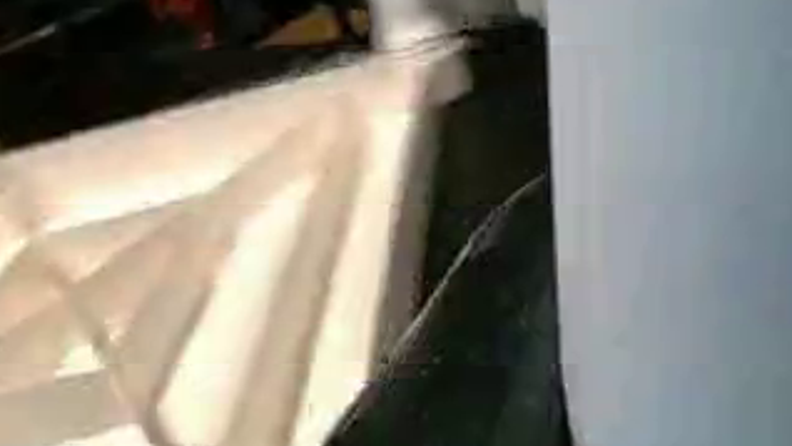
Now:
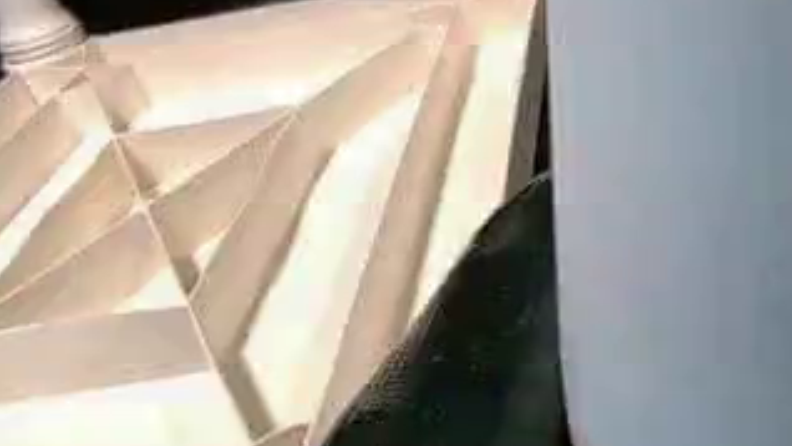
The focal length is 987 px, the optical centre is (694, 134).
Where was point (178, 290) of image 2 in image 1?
[95, 357]
